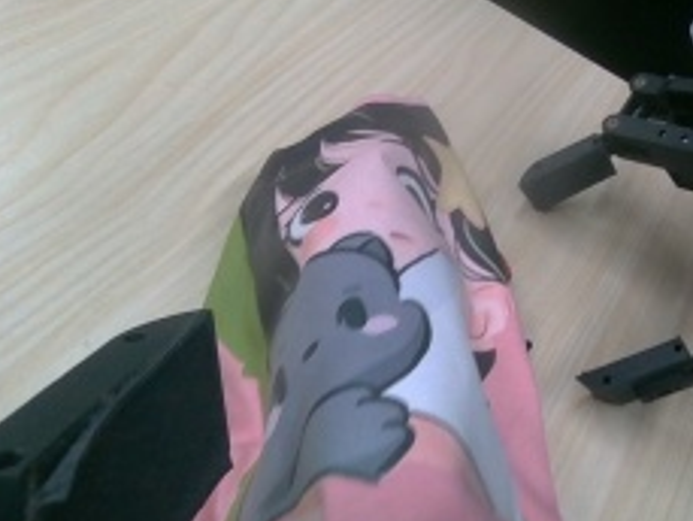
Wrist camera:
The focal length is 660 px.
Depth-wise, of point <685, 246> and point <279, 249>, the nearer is point <279, 249>.
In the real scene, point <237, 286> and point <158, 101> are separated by 11 centimetres, point to point.
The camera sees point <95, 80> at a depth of 30 centimetres.
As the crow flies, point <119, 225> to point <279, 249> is 9 centimetres.
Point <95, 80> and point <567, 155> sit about 20 centimetres from each other.
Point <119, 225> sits 26 centimetres from the camera.
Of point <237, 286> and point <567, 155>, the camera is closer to point <237, 286>.
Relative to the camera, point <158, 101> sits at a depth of 30 centimetres.
